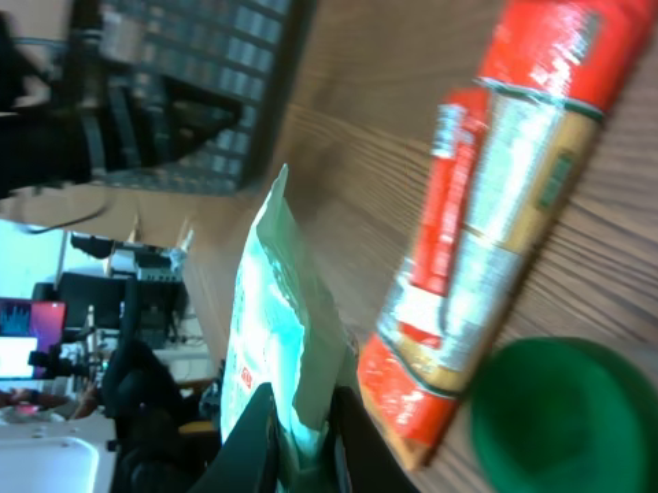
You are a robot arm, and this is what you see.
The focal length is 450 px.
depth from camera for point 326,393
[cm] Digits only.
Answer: 8.4
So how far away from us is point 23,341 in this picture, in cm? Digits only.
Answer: 234.0
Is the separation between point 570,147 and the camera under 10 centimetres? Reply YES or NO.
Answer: NO
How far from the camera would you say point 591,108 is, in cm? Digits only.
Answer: 22.9
